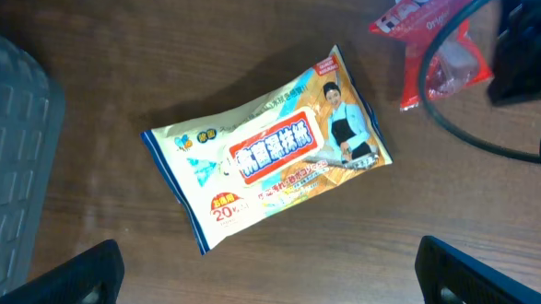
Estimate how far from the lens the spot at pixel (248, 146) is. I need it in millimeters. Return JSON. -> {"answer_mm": 289}
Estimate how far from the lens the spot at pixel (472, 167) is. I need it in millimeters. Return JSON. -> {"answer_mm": 340}
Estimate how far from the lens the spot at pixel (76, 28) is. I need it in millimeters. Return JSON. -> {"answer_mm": 327}
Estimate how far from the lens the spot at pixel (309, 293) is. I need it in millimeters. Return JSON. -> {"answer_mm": 327}
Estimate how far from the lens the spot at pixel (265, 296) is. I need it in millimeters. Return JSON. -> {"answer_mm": 325}
